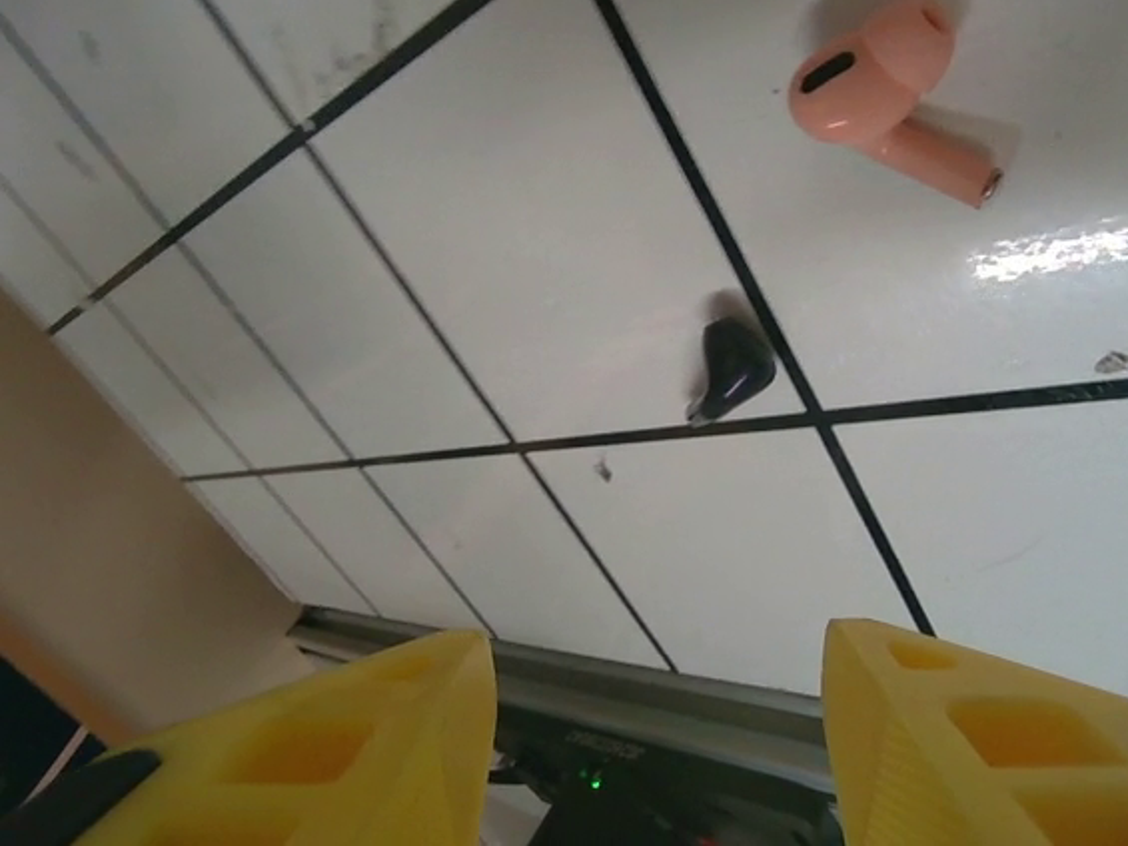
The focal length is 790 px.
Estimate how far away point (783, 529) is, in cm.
18.8
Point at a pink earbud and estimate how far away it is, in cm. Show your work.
Location: (859, 88)
Edges: (883, 160), (945, 18)
Size in the image = √((945 − 883)² + (160 − 18)²) = 155 px
Real size ≈ 2.0 cm
Distance from the camera = focal length × real size ÷ size in the image = 790 × 2.0 ÷ 155 = 10.2 cm
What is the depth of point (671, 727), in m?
0.289
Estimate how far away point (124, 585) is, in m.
0.474
